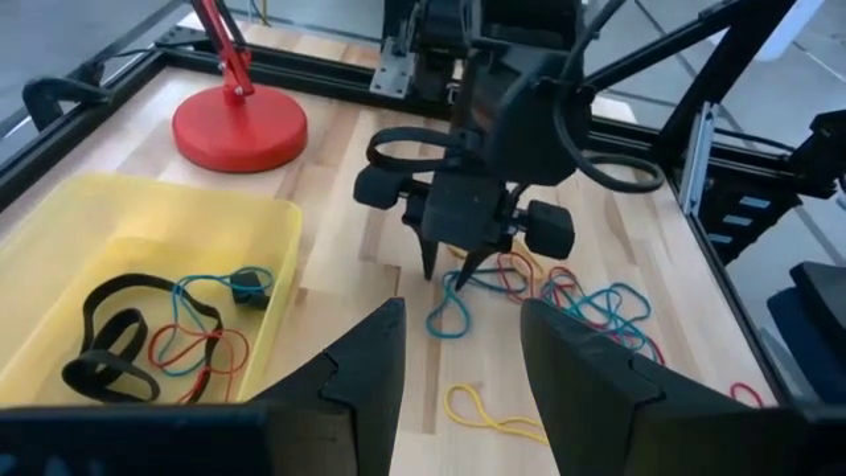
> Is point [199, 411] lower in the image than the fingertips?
Yes
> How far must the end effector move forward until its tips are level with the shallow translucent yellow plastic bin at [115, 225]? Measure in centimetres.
26.3 cm
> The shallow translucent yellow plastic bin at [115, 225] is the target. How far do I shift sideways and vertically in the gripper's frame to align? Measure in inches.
Left: 11.4 in, then down: 2.3 in
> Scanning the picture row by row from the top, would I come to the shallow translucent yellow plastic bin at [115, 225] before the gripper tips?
Yes
